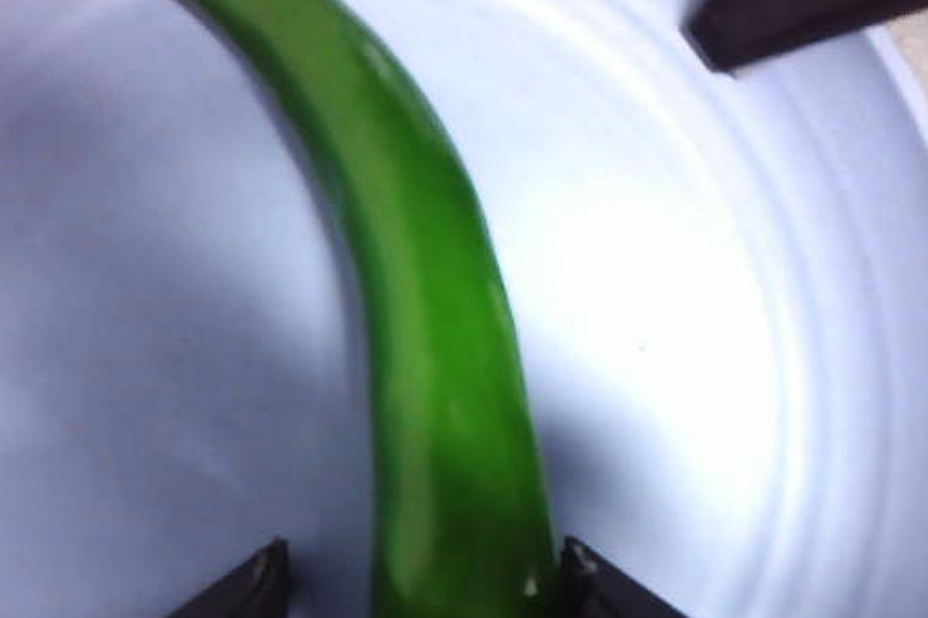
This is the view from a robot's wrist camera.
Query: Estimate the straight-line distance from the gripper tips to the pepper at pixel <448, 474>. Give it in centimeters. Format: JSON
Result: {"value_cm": 2.3}
